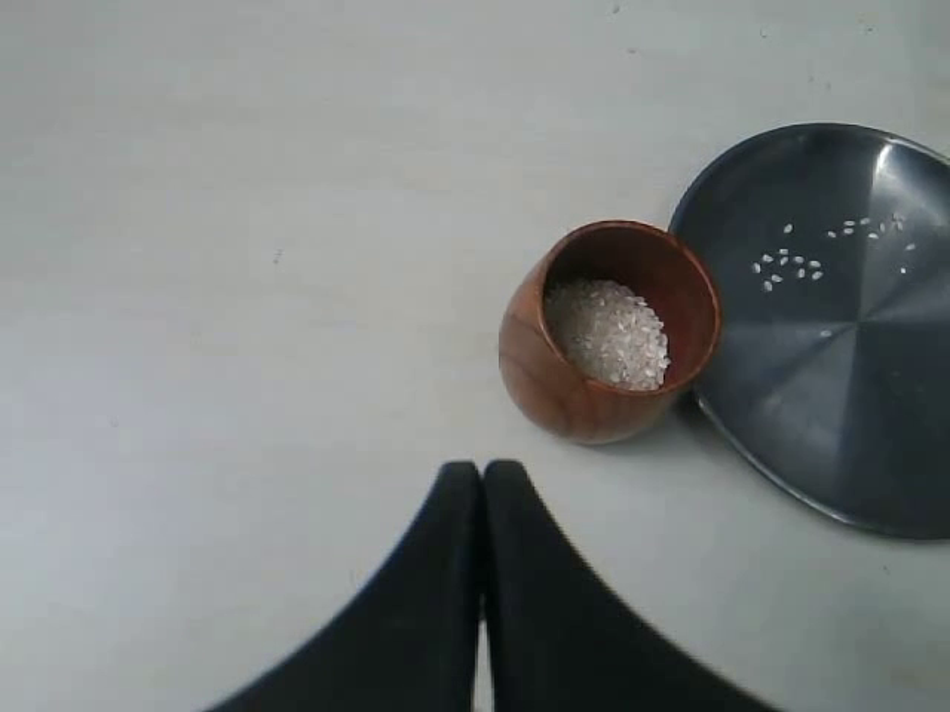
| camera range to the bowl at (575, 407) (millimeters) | 256 |
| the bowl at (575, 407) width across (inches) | 3.5 |
